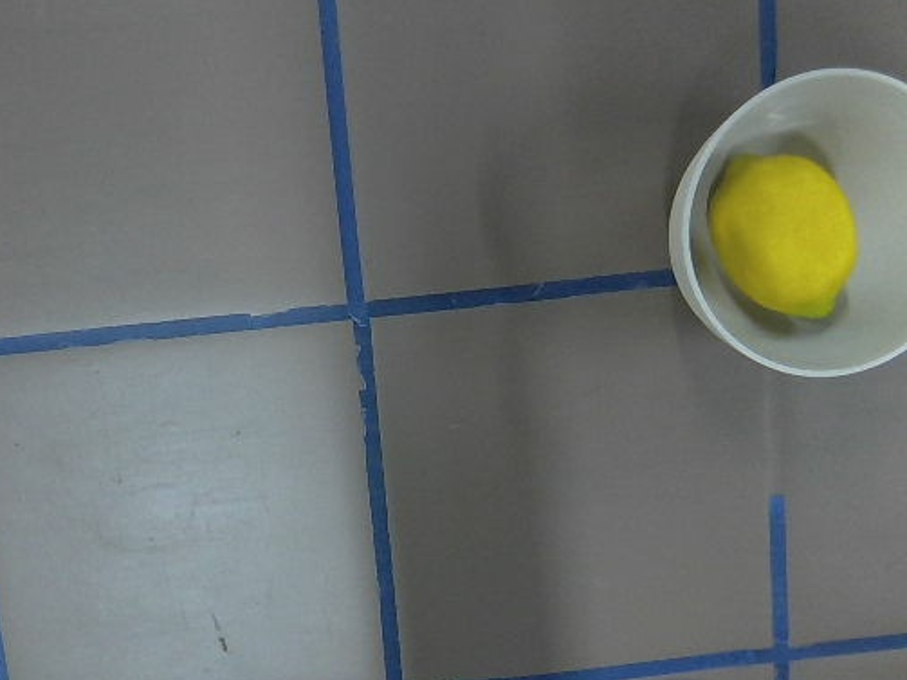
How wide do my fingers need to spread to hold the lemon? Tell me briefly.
Maybe 8 cm.
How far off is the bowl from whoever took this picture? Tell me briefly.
Estimated at 44 cm.
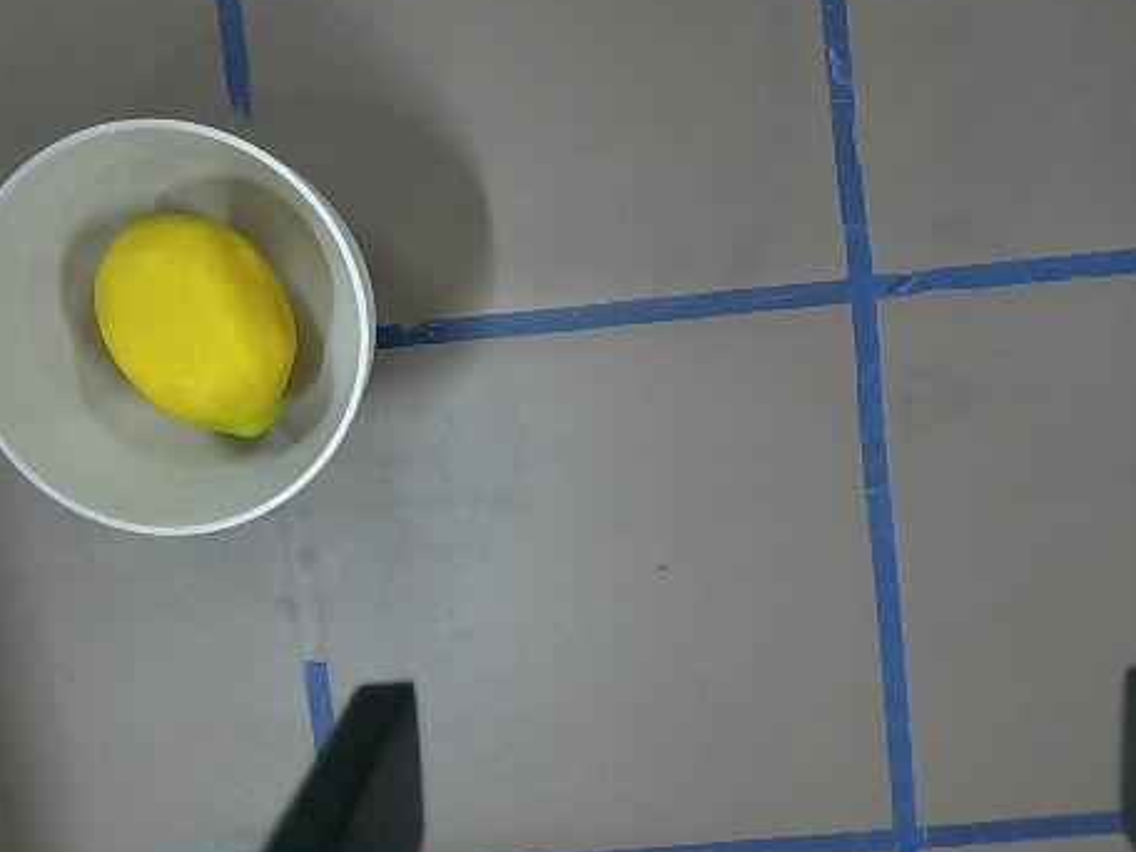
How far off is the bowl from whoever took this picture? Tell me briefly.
Estimated at 43 cm.
